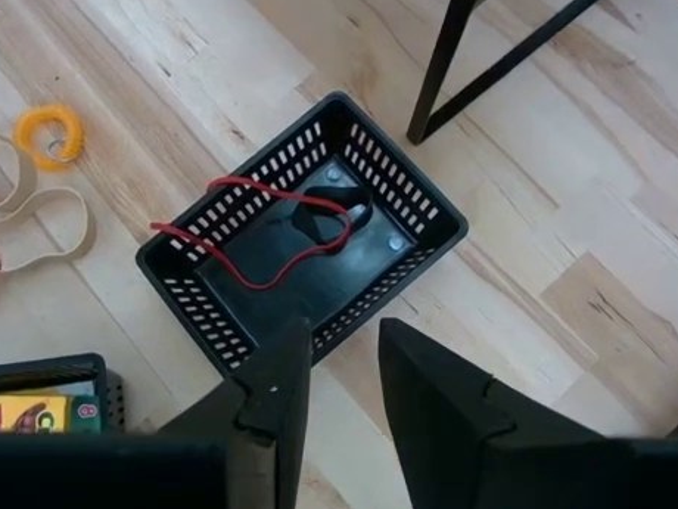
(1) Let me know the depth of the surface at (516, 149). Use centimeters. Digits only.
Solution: 33.2
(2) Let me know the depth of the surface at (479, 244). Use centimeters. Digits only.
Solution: 32.1
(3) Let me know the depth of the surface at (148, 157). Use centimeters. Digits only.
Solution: 33.0
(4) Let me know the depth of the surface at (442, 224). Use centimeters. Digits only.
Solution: 28.0
